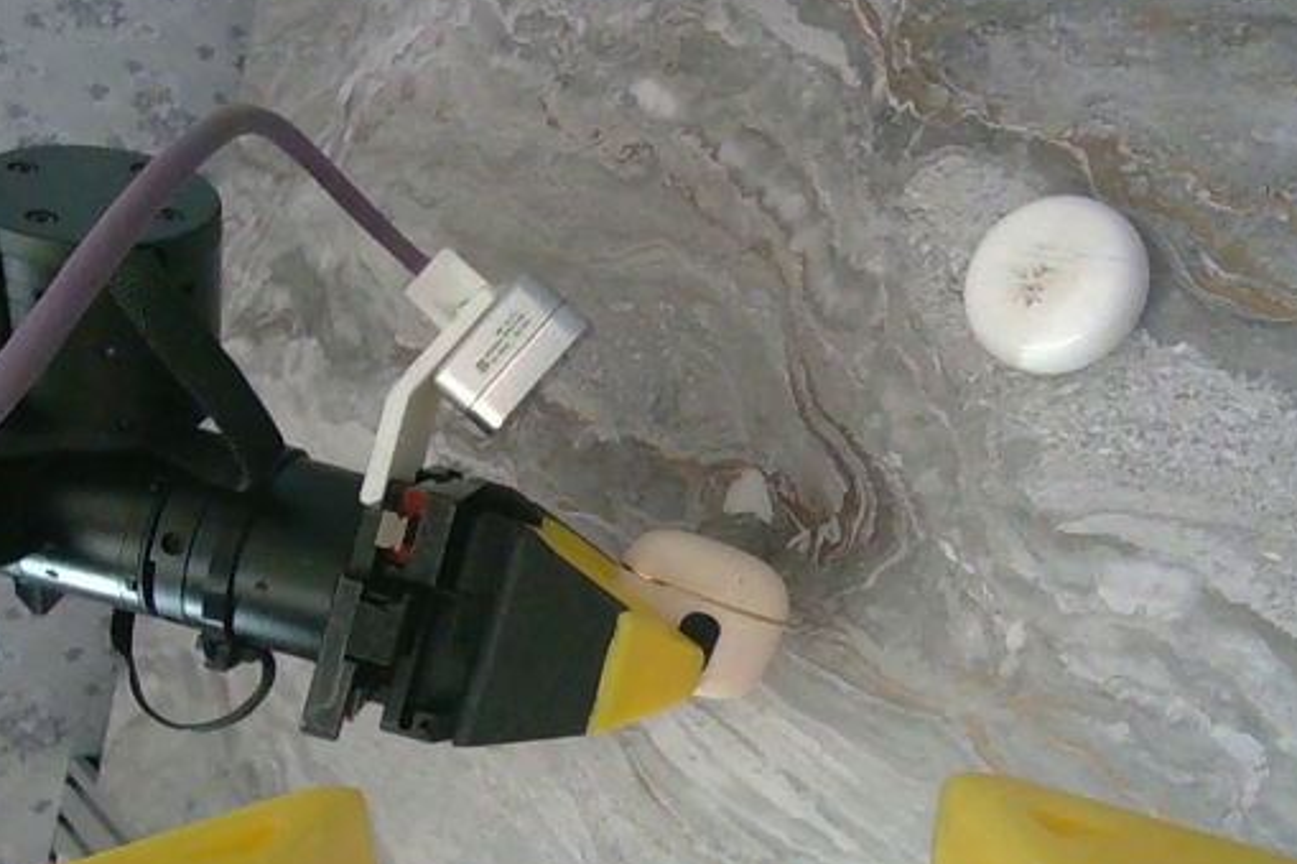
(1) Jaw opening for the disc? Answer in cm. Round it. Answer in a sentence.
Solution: The width across the disc works out to 5 centimetres.
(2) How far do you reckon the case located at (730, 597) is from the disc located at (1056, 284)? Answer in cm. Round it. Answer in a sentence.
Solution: The segment joining the case and the disc has a length of 12 centimetres.
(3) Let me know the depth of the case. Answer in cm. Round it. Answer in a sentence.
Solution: Relative to the camera, the case sits at a depth of 29 centimetres.
